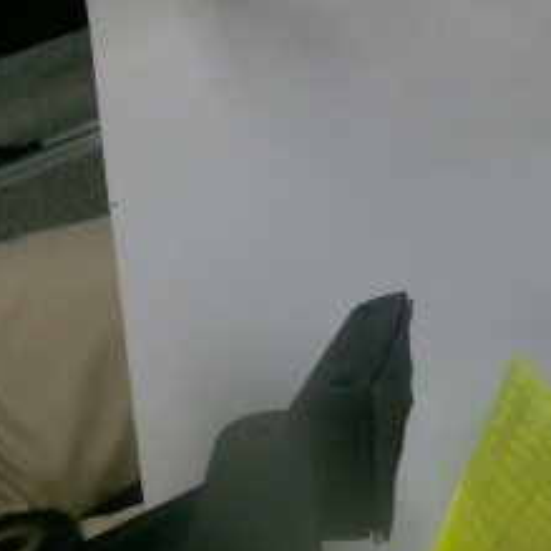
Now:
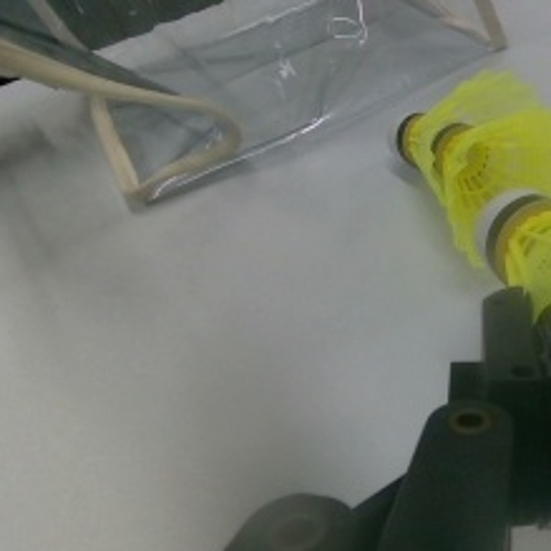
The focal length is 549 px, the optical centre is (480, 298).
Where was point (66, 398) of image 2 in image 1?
[265, 134]
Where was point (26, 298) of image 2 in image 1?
[217, 32]
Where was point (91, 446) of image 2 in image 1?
[292, 181]
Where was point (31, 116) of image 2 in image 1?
out of view
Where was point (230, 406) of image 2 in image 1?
[427, 173]
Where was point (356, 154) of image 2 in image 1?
out of view
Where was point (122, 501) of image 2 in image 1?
[324, 235]
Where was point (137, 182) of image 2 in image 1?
out of view
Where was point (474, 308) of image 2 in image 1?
out of view
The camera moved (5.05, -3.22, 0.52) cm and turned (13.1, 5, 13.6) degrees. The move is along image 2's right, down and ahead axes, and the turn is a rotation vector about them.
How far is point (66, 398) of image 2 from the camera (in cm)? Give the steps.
Same point in image 1: (265, 134)
Lens distortion: small
Corrected for the turn = (265, 134) rotated by (-13.1, -5, -13.6) degrees = (197, 320)
Shift in x = 197 - 66 = 131 px
Pixels from centre = 197 - 480 = -283 px
Depth = (focal length * move right - pixels from centre * move ahead) / shift = (549 * 5.05 - (-283) * 0.52) / 131 = (2772.45 - (-147.16)) / 131 = 2919.61 / 131 = 22.3 cm
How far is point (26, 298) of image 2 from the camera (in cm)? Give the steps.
Same point in image 1: (217, 32)
Lens distortion: small
Corrected for the turn = (217, 32) rotated by (-13.1, -5, -13.6) degrees = (135, 235)
Shift in x = 135 - 26 = 109 px
Pixels from centre = 135 - 480 = -345 px
Depth = (focal length * move right - pixels from centre * move ahead) / shift = (549 * 5.05 - (-345) * 0.52) / 109 = (2772.45 - (-179.4)) / 109 = 2951.85 / 109 = 27.1 cm
